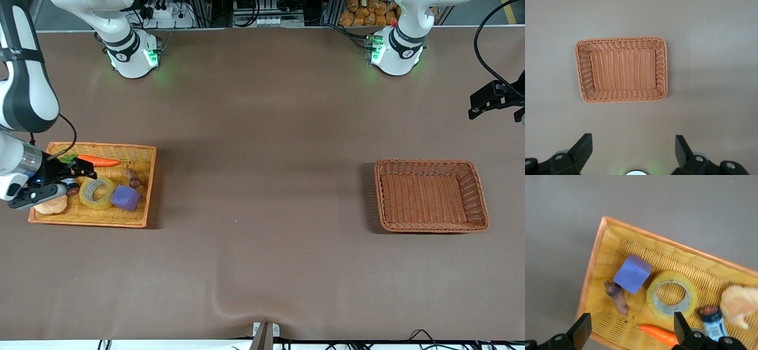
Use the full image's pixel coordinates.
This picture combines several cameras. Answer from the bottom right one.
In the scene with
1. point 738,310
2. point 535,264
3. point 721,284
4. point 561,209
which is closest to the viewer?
point 738,310

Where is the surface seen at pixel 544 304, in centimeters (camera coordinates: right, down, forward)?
(-30.2, 12.9, 43.0)

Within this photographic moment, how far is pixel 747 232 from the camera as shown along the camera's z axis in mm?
314

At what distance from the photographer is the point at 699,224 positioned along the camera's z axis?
0.328 m

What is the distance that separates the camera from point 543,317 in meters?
0.436

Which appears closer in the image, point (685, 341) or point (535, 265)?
point (685, 341)

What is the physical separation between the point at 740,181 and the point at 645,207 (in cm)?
21.3

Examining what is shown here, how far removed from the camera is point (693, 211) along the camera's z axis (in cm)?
32.6

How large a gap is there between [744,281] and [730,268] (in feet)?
0.177

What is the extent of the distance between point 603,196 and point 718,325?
407 mm

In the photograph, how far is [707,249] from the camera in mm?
333

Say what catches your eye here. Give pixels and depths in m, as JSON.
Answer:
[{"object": "cube", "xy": [632, 274], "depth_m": 0.299}, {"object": "tape", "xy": [672, 293], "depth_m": 0.360}, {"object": "can", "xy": [712, 321], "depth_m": 0.305}]

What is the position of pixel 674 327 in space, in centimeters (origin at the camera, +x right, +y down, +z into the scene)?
(3.3, 6.6, 14.4)

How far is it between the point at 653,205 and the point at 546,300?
16.48 inches

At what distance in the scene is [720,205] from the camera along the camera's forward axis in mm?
315

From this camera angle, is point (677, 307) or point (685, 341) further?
point (677, 307)

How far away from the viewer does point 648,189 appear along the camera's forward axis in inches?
13.20

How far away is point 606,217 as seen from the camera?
0.938ft
